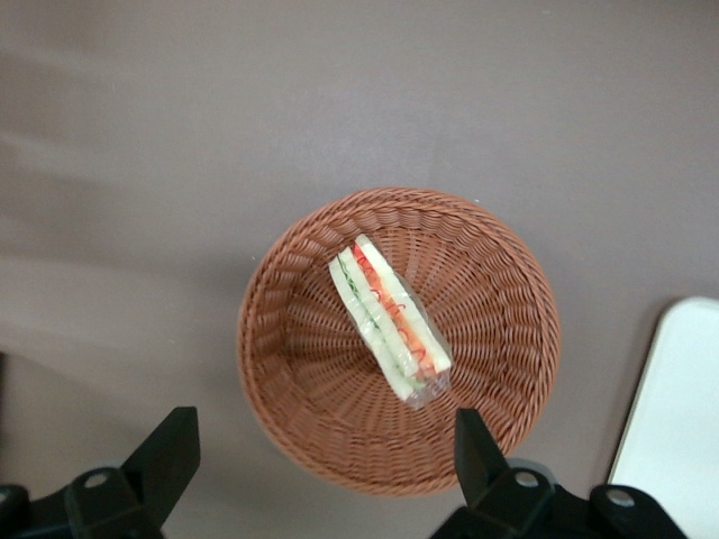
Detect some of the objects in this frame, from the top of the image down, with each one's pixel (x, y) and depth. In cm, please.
wrapped sandwich: [411, 354]; 32.9 cm
brown wicker basket: [308, 376]; 44.4 cm
white rectangular board: [669, 450]; 46.1 cm

